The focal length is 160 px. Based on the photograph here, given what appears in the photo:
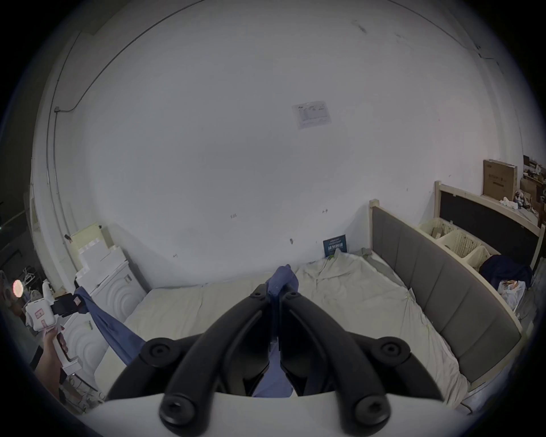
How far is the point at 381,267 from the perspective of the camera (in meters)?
0.788

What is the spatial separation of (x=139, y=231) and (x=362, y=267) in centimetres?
180.0

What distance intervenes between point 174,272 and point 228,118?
134.5 cm

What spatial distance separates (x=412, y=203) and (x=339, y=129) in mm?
870

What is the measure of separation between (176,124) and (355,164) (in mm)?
1259

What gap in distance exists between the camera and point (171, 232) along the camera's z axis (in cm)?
113.2

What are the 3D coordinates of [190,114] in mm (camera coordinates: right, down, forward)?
(-556, -708, 855)

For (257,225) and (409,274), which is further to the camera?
(257,225)

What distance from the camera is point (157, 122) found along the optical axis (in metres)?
0.857

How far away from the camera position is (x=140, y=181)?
100.2cm

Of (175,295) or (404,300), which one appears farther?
(175,295)

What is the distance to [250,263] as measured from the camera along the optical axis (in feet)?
3.912

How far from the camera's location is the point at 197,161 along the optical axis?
38.00 inches

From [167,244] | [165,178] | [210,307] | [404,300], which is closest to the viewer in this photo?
[404,300]

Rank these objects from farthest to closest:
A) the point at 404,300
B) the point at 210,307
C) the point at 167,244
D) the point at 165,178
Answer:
the point at 167,244 > the point at 165,178 > the point at 210,307 > the point at 404,300

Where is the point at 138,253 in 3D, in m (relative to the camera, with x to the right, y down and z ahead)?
(-1.347, 0.347, 1.224)

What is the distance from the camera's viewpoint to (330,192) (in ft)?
3.341

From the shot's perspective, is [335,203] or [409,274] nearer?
[409,274]

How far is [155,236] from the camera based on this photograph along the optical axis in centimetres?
115.4

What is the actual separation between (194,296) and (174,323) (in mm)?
273

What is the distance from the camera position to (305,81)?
2.570 feet

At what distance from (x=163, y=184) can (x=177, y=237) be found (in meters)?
0.434

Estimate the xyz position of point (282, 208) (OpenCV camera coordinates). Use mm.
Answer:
(65, -64, 1060)
